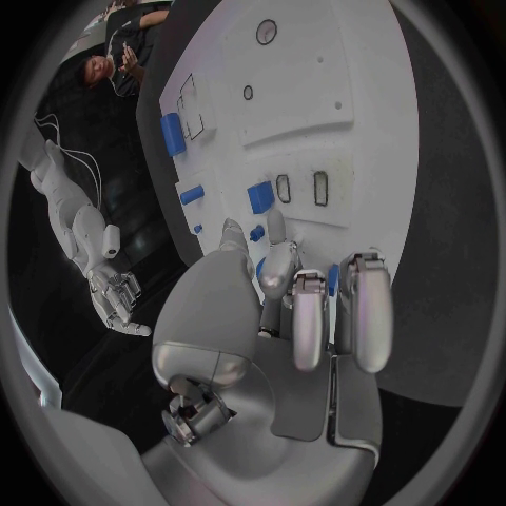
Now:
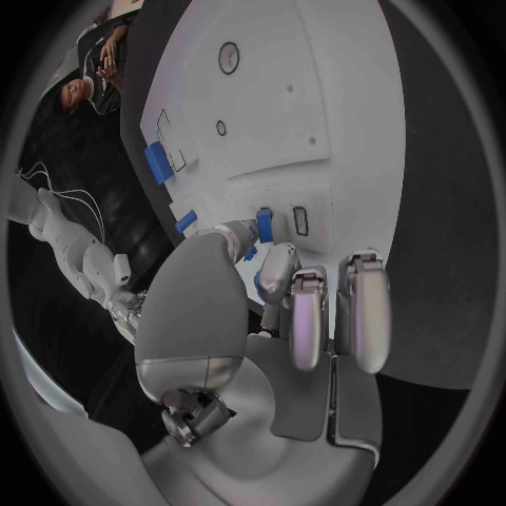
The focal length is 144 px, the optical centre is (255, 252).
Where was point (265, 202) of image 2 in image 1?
[283, 169]
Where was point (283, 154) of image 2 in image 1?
[308, 116]
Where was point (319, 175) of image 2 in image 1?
[342, 142]
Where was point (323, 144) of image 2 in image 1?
[348, 109]
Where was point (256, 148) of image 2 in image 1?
[282, 111]
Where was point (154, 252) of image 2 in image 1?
[151, 245]
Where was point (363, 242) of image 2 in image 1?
[381, 220]
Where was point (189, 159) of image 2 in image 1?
[207, 125]
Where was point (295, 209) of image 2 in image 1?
[316, 174]
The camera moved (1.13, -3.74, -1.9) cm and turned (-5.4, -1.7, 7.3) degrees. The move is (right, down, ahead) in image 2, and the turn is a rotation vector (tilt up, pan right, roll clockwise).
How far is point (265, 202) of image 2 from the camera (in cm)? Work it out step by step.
Match in image 1: (283, 169)
Lens distortion: too large to triangulate
Depth by eye ≈ 13.3 cm
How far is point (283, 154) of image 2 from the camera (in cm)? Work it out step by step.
Match in image 1: (308, 116)
Lens distortion: too large to triangulate
Depth by eye ≈ 9.6 cm
